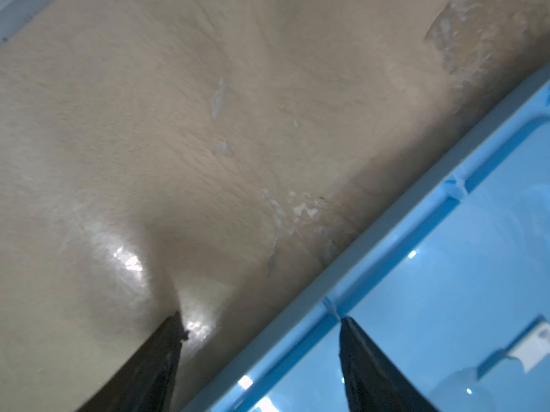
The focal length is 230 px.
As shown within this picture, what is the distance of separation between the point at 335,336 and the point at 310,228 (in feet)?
0.154

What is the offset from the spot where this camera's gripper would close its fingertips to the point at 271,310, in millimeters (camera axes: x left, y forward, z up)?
(-5, 7, 5)

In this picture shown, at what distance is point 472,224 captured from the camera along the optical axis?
4.48 inches

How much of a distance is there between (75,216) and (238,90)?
0.240 feet

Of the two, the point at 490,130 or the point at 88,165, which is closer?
the point at 88,165

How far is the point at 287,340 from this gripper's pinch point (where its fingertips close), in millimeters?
13

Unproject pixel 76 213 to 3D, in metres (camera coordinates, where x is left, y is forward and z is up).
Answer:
(0.072, 0.079, -0.002)

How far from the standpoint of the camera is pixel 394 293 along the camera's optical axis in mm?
110

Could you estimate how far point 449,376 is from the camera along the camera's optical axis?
0.421ft

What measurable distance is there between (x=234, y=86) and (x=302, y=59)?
0.028 m

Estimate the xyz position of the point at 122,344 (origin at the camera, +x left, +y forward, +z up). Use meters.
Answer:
(0.061, 0.090, -0.052)

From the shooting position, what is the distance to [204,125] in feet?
0.275

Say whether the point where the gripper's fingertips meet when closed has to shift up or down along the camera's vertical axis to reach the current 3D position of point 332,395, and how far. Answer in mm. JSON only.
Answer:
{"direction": "down", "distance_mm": 35}

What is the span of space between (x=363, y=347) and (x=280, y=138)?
2.97 inches

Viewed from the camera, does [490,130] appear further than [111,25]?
Yes

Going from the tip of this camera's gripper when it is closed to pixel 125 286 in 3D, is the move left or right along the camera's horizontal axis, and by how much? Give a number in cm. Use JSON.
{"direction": "left", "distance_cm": 5.1}

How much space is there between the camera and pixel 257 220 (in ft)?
0.309

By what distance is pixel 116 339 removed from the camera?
0.089m

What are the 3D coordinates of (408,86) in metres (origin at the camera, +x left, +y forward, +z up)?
(-0.056, 0.099, 0.047)

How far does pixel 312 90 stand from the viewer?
0.091m

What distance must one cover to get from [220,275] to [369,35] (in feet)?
0.354

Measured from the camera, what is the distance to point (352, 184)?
0.331ft

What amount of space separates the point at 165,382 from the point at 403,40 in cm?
14.6

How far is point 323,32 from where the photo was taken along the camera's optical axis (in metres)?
0.088
